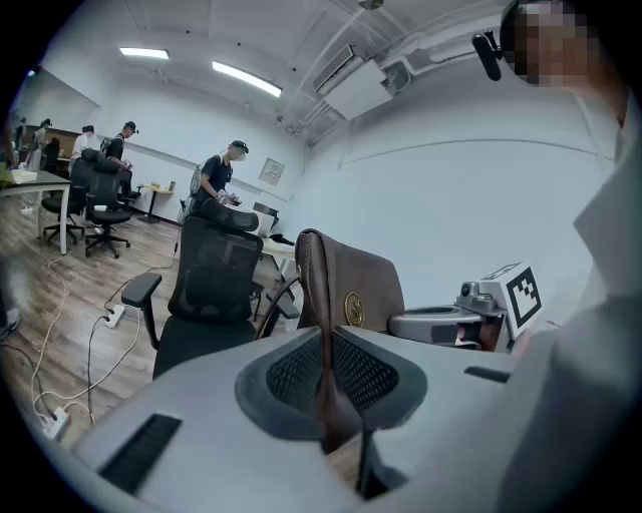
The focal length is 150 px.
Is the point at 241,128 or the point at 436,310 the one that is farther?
the point at 241,128

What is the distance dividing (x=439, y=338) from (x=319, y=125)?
143.44 inches

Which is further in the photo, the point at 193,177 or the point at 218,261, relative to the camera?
the point at 193,177

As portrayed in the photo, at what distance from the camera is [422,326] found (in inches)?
5.08

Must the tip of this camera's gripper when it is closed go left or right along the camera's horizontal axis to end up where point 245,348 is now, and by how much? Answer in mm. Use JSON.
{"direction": "left", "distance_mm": 47}

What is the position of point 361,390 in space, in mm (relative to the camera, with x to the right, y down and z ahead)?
(22, 79, 68)

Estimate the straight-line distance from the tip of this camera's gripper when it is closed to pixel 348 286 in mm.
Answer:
34

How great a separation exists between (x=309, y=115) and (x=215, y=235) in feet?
9.52

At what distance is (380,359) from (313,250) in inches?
3.33

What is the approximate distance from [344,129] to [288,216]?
2034 millimetres

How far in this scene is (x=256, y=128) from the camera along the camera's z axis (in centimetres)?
260.9

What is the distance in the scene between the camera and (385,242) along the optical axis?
1.16 metres

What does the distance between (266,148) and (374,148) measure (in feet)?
8.43

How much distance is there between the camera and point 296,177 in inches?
133.85

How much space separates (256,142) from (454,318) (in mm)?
3968

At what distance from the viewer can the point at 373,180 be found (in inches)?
56.46

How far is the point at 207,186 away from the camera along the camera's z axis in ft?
4.50

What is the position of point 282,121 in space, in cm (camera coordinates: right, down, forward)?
(-79.3, -256.9, 233.0)

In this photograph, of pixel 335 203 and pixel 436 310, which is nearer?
pixel 436 310

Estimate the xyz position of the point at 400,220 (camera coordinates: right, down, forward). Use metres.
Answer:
(0.608, -0.259, 1.102)

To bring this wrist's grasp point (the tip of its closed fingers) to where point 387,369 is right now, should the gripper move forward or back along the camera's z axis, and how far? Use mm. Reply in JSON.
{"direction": "back", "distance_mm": 55}

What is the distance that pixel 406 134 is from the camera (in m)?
1.19

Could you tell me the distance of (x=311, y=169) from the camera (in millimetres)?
2891

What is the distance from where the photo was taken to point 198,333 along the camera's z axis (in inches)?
22.30

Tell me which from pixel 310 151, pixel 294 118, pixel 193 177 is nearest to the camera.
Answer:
pixel 193 177

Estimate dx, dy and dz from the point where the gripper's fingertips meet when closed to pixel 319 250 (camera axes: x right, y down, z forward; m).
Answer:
(-0.011, -0.056, 0.009)

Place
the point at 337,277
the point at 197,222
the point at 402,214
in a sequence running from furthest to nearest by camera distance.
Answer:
the point at 402,214 > the point at 197,222 > the point at 337,277
